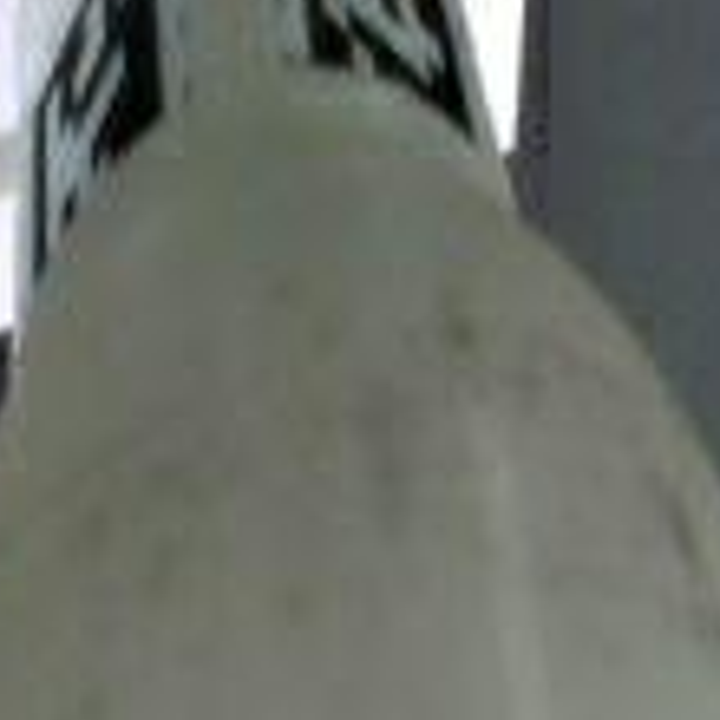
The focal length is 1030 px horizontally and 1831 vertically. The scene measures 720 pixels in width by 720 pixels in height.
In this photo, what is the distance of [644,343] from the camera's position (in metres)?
0.31

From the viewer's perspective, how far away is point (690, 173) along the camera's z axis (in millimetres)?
285

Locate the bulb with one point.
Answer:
(278,382)

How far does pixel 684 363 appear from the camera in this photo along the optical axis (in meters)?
0.32

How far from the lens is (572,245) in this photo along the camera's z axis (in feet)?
0.94

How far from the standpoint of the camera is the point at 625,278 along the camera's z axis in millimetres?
296

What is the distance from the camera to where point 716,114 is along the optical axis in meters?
0.28

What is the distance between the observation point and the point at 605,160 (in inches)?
10.86

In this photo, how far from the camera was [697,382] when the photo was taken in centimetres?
32.2
